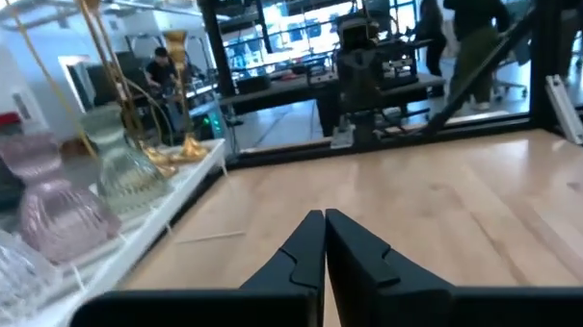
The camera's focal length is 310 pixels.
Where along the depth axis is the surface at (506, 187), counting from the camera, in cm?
~46.2 centimeters
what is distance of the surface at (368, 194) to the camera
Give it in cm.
~53.4 centimeters
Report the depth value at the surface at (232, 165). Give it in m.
~0.816 meters
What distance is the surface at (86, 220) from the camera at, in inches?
~9.1 inches
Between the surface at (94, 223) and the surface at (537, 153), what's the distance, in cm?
~66.3 centimeters
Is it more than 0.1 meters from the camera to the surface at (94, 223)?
yep
